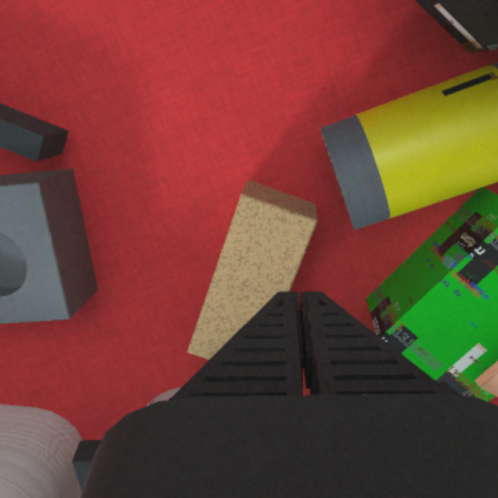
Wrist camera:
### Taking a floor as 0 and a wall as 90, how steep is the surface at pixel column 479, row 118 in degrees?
21

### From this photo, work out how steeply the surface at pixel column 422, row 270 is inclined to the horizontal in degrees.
90

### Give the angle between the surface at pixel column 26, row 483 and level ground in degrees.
90

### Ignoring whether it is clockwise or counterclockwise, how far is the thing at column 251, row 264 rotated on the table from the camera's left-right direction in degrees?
71

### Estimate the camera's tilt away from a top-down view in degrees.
19

